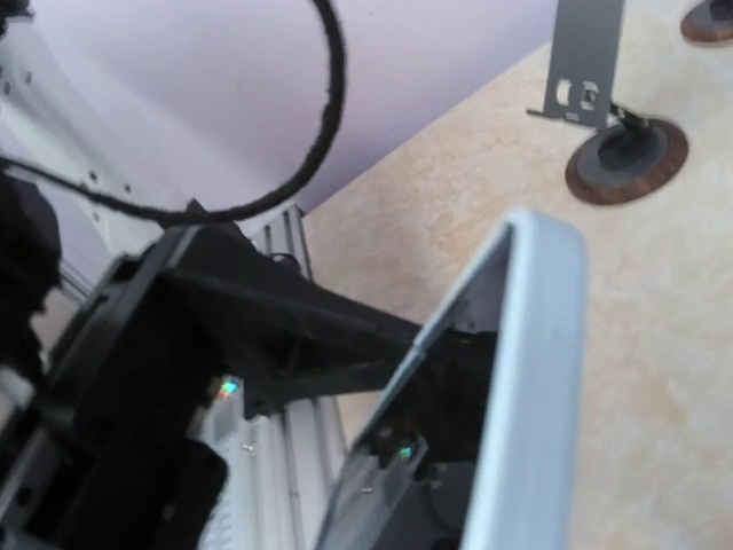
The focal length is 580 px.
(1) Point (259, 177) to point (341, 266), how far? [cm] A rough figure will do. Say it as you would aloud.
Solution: Twenty centimetres
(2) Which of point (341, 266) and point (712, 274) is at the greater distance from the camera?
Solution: Point (341, 266)
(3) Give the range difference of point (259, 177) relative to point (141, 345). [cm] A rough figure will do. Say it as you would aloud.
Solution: Fifty-three centimetres
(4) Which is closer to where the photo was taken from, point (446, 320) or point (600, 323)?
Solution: Point (446, 320)
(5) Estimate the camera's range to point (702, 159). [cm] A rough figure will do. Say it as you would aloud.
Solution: Thirty-six centimetres
